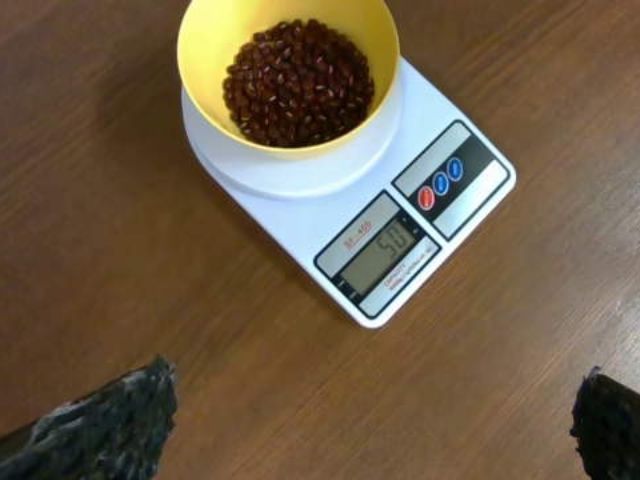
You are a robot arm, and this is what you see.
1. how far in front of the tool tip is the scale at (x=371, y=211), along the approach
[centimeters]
19.5 centimeters
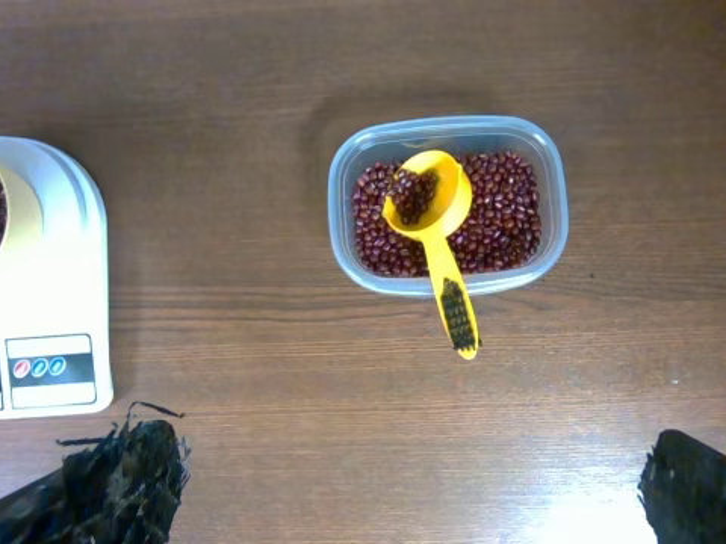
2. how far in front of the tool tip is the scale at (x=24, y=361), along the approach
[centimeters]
24.2 centimeters
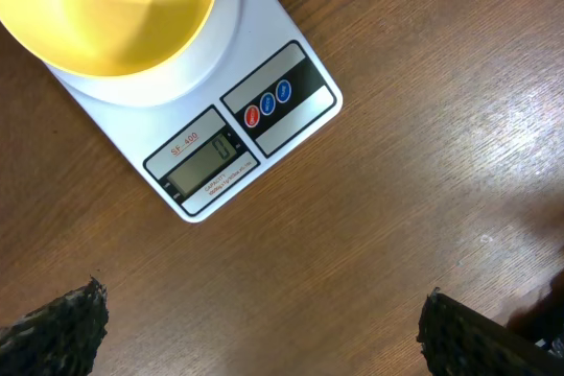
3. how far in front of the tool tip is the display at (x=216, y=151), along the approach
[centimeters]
16.6 centimeters
